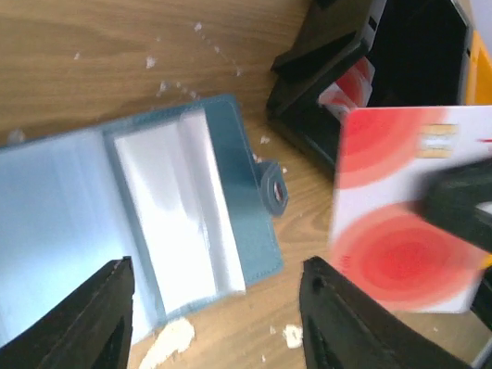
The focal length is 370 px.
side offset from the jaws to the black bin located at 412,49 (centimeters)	right by 17.5
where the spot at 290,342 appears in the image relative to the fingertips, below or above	below
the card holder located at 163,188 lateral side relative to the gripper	left
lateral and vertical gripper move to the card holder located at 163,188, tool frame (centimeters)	left by 2.5, down by 2.0
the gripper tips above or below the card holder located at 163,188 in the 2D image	below
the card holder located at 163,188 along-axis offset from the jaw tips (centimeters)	8.0
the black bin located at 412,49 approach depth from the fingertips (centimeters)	25.4
